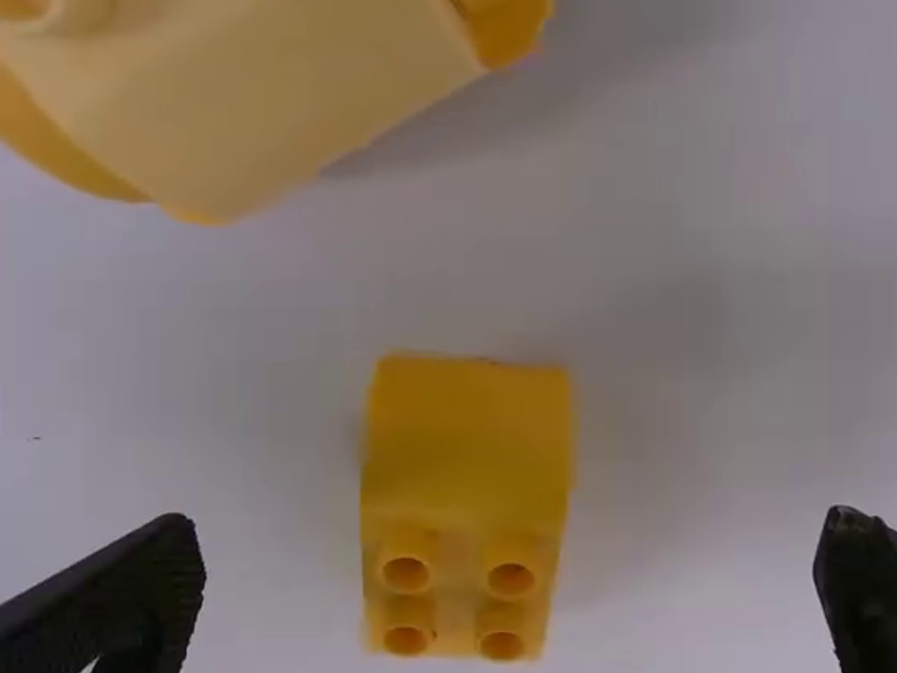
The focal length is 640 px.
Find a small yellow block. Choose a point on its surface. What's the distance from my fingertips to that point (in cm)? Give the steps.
Where the fingertips would meet: pixel (507, 549), depth ≈ 9.5 cm
Small yellow block: pixel (465, 487), depth ≈ 9.1 cm
Ahead = object depth − fingertip depth = 9.1 − 9.5 = -0.4 cm
Right of the fingertips ≈ -0.6 cm
Down from the fingertips ≈ -1.0 cm
Distance = √(ahead² + right² + down²) = √((-0.4)² + (-0.6)² + (-1.0)²) = 1.2 cm
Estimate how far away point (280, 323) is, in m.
0.10
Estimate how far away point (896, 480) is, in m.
0.12
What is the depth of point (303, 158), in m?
0.06
